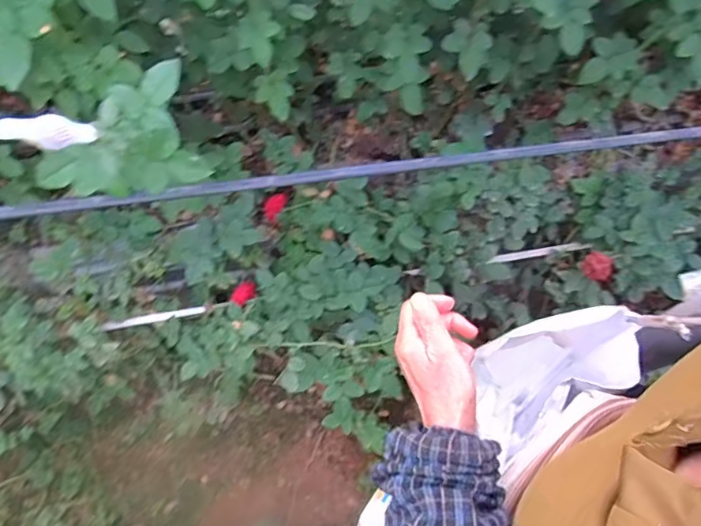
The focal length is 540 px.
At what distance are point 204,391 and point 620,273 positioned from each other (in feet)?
3.368

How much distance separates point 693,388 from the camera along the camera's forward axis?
0.909ft

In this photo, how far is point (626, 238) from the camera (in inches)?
41.37

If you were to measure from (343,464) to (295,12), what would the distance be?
3.328ft

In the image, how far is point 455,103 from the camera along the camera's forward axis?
1.110 meters

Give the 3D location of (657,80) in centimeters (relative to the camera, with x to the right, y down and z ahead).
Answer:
(52.6, -31.1, 92.1)

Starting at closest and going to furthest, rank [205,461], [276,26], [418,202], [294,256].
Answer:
[276,26] < [418,202] < [294,256] < [205,461]

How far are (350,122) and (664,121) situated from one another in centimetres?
72.6

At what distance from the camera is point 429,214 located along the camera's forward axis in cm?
103.2

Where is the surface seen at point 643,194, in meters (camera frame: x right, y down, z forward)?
(0.603, -0.140, 1.107)

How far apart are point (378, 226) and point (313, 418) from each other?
0.584 metres

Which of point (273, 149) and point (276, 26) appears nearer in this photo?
point (276, 26)

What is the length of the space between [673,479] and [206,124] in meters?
1.084

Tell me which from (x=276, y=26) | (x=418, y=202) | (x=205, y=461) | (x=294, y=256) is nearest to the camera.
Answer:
(x=276, y=26)

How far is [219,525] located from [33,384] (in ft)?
1.764

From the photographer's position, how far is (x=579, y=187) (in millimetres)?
1181

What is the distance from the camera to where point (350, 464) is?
4.339ft

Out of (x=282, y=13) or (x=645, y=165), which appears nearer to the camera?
(x=282, y=13)

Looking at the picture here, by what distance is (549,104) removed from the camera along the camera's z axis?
49.83 inches

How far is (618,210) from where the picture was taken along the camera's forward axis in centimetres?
110.6

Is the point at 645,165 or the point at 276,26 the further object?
the point at 645,165

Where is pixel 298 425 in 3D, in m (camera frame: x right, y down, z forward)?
(-0.132, 0.414, 1.373)

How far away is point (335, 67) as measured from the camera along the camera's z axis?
100.0 centimetres
